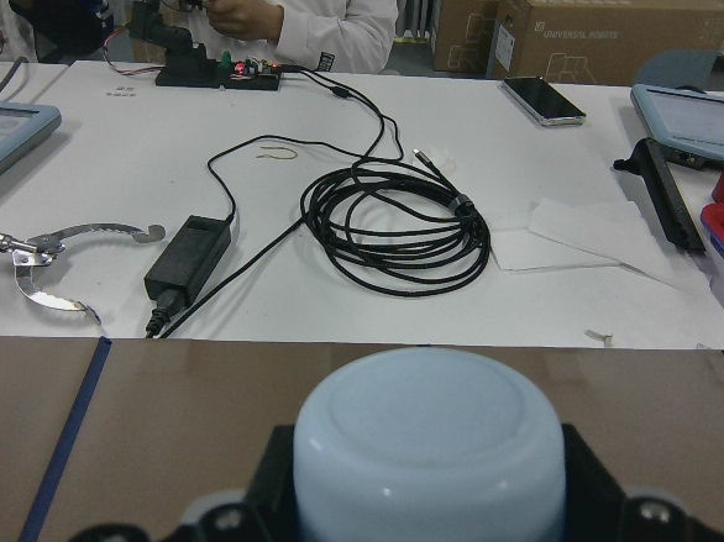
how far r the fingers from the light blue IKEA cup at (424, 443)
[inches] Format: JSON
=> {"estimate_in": 2.1}
